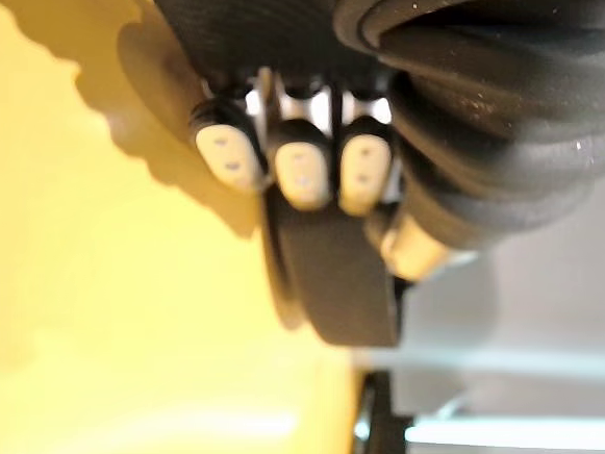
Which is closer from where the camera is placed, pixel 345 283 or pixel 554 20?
pixel 554 20

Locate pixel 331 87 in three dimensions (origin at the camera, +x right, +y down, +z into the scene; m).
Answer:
(0.007, -0.032, 0.073)

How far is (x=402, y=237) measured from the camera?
0.250 feet

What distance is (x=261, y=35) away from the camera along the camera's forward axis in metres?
0.065

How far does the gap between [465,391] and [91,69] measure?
902 millimetres

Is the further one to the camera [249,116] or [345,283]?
[345,283]

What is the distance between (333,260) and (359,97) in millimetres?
51

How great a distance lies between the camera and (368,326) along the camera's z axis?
0.394 feet

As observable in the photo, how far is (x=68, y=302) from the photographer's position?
0.079 m

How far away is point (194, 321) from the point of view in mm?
113

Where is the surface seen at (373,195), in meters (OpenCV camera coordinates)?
(0.020, -0.009, 0.086)

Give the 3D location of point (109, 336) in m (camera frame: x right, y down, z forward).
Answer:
(-0.041, 0.023, 0.069)

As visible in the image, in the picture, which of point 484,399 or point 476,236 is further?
point 484,399

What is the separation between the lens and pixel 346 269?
10.4 centimetres

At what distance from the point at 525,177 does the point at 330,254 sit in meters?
0.063

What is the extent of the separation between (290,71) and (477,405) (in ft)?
2.995

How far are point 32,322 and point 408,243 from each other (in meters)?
0.092

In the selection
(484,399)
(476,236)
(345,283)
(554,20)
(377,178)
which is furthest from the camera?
(484,399)

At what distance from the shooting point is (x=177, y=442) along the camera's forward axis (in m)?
0.067

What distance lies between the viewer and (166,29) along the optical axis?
69 millimetres

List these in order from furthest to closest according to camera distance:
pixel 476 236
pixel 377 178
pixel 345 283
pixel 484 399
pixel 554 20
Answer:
pixel 484 399 → pixel 345 283 → pixel 377 178 → pixel 476 236 → pixel 554 20

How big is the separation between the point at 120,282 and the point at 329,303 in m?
0.069

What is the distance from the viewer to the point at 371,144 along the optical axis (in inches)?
3.01
